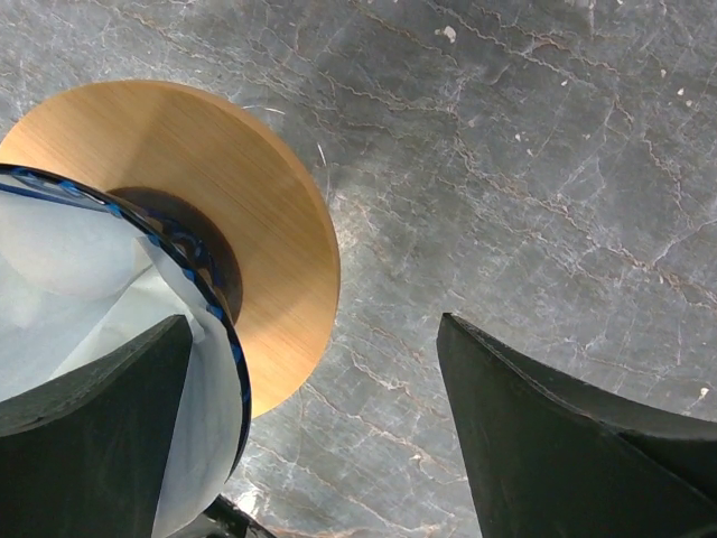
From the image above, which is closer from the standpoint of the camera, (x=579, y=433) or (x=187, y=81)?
(x=579, y=433)

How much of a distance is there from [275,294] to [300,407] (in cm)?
22.0

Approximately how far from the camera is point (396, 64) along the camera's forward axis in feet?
0.834

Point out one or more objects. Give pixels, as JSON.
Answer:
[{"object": "dripper", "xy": [184, 240]}]

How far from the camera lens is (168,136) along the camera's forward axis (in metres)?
0.132

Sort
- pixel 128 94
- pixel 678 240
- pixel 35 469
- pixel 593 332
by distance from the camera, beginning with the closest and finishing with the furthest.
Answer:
1. pixel 35 469
2. pixel 128 94
3. pixel 678 240
4. pixel 593 332

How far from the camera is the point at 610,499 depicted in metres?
0.066

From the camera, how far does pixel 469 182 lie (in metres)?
0.276

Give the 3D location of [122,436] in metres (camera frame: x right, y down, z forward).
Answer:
(-0.048, 0.034, 0.095)

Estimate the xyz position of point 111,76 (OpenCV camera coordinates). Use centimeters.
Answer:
(-14.2, -11.1, 26.5)

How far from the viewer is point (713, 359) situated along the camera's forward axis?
12.12 inches

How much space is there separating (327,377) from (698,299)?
22.9cm

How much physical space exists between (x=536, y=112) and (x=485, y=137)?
0.089 ft

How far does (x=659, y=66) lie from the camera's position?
0.248 meters

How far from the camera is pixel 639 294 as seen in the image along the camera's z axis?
295 millimetres

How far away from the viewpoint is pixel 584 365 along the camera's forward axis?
1.037 ft

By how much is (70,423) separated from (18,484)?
0.046 feet

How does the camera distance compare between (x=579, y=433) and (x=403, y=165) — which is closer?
(x=579, y=433)
